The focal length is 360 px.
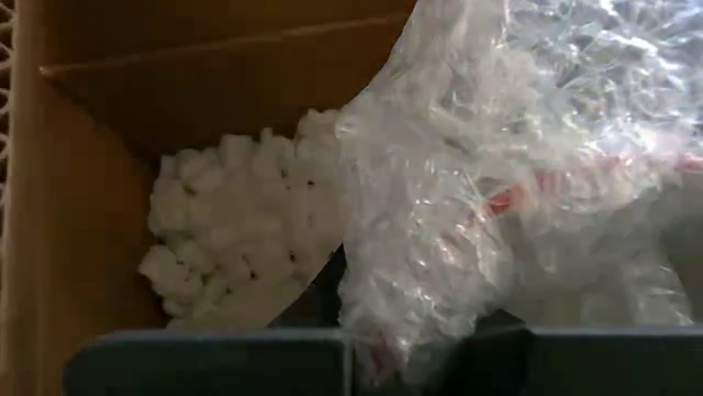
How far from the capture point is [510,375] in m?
0.039

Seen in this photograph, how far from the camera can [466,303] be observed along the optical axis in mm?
62

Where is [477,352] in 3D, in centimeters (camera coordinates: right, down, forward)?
(1.6, 2.0, 4.6)

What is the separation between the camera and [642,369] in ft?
0.122

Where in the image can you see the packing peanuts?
(236, 235)

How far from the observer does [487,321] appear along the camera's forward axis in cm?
6.0

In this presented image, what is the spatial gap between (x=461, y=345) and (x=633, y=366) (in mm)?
20

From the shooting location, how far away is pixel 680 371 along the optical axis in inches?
1.47

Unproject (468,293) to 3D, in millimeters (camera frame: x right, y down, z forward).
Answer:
(21, 17, 63)

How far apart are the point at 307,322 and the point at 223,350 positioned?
2.5cm

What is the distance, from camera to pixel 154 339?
0.112 ft

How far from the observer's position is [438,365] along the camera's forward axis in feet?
0.191

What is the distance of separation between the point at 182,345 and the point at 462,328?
43 mm

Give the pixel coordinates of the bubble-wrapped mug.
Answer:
(516,198)

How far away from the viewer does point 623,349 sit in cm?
3.6
